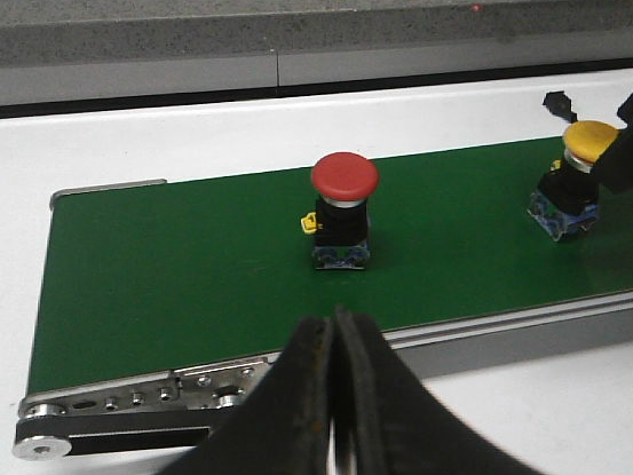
The camera's distance to the surface at (163, 86) comes out to 56.7cm.
The z-distance from the camera to the surface at (627, 436) is 37.3cm.
The camera's distance to the surface at (206, 404) comes out to 33.7cm.
From the look of it, the surface at (195, 428) is 31.9cm from the camera.
